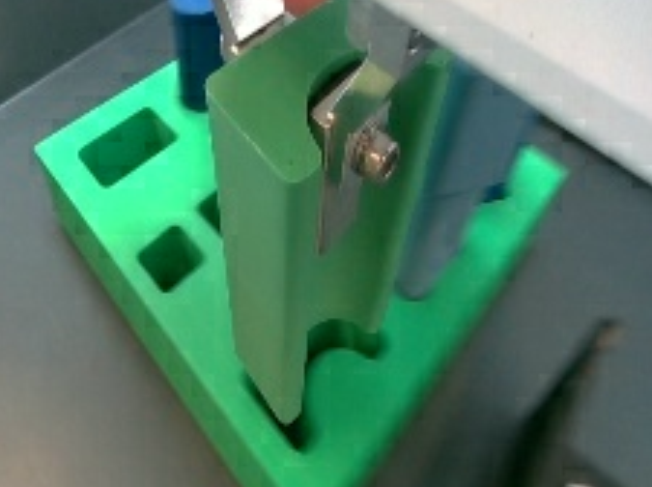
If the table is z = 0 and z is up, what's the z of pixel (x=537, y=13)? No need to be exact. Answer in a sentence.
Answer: It's 20 centimetres up.
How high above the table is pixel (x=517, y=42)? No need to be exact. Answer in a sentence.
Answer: Its height is 19 centimetres.
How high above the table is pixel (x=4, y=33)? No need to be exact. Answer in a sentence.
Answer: It's 3 centimetres up.
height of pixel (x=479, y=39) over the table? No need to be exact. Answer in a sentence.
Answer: Its height is 19 centimetres.
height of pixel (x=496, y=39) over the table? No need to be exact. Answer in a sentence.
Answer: Its height is 19 centimetres.
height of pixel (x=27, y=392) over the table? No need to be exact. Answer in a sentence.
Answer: It's 0 centimetres up.
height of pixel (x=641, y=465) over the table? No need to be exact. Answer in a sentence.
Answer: It's 0 centimetres up.
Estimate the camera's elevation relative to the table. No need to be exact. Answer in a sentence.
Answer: It's 23 centimetres up.
